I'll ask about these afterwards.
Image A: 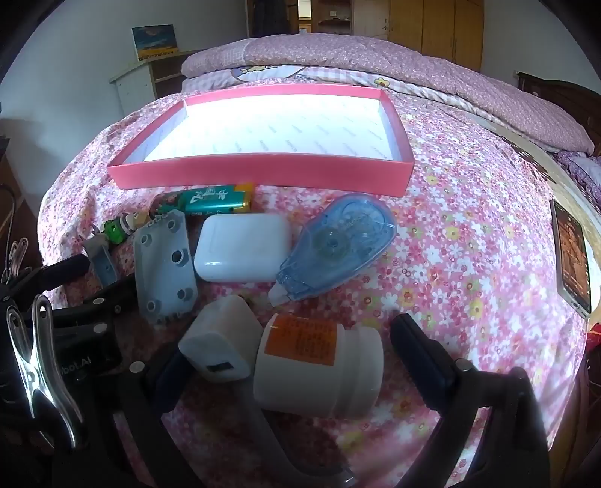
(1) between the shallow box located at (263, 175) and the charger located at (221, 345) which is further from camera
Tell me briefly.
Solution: It's the shallow box.
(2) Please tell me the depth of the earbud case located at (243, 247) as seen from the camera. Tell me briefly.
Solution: The camera is 12.1 centimeters from the earbud case located at (243, 247).
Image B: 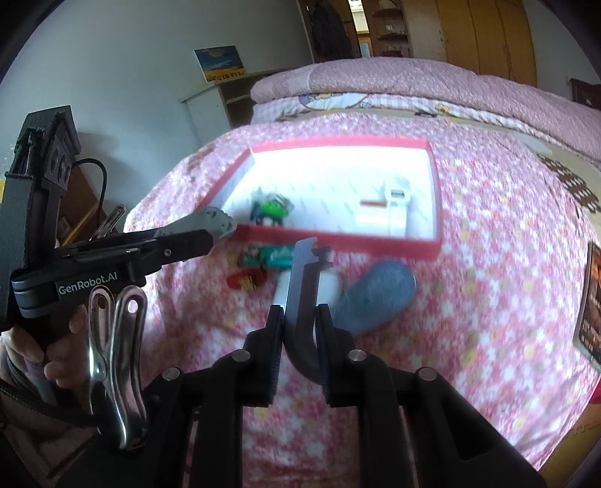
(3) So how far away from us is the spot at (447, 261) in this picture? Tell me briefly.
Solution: Somewhere near 17.9 centimeters.
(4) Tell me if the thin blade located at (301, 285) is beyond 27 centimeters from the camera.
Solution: no
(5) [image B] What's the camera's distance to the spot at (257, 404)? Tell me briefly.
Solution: It's about 6.5 centimeters away.
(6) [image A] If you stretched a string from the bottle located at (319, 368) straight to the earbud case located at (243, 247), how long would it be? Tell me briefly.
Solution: approx 7.5 centimeters
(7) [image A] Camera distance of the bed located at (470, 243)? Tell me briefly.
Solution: It's 13.3 centimeters away.
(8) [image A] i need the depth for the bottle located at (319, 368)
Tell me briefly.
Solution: Roughly 6.9 centimeters.
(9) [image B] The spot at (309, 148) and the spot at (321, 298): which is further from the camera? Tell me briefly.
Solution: The more distant is the spot at (309, 148).
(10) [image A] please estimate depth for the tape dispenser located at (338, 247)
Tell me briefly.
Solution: It's roughly 11.5 centimeters from the lens.
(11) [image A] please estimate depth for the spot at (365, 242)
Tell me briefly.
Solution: It's roughly 11.6 centimeters from the lens.
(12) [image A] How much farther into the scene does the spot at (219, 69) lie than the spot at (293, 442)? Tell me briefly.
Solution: Approximately 54.7 centimeters.
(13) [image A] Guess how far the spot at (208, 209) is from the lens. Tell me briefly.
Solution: Depth: 13.6 centimeters.
